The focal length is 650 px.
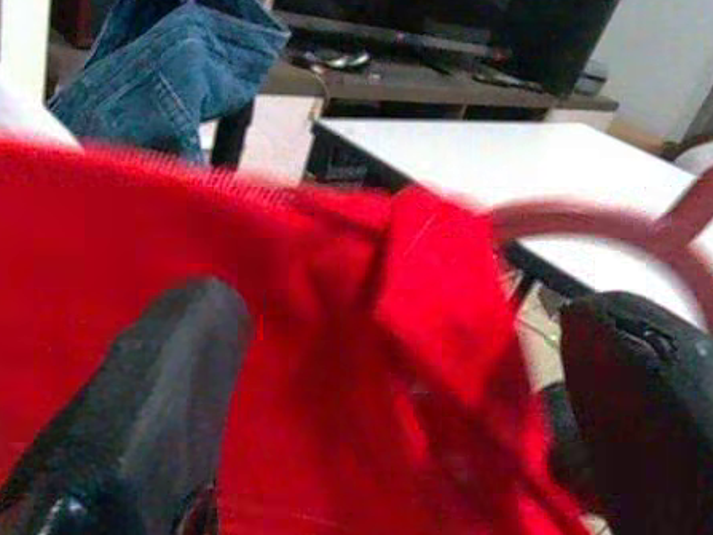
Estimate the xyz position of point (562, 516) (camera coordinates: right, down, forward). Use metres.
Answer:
(0.045, 0.055, 0.143)

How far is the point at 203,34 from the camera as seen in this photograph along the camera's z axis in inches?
17.29

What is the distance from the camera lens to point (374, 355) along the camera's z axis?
0.127 metres

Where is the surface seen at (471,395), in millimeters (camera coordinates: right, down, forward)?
(22, 25, 127)

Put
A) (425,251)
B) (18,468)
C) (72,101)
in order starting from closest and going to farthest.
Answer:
(18,468)
(425,251)
(72,101)

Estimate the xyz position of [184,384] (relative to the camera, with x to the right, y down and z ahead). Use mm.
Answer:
(-20, 13, 73)

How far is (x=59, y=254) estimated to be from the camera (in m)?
0.125

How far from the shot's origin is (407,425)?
0.437 ft

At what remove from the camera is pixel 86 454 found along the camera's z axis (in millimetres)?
61

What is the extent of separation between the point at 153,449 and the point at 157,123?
40.5cm

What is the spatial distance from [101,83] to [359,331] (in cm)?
39.4

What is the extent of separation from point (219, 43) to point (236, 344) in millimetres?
393

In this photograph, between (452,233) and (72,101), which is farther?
(72,101)

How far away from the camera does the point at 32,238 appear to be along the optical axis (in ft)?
0.408

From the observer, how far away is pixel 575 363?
0.097 m

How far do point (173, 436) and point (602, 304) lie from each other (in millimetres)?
58

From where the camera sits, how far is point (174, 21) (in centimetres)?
43.6

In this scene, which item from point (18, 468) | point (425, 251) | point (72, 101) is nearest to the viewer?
point (18, 468)

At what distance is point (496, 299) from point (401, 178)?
22.45 inches

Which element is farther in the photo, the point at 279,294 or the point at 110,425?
the point at 279,294

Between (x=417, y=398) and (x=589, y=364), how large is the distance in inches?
1.80

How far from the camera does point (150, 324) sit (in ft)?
0.265

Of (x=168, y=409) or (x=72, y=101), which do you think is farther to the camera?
(x=72, y=101)
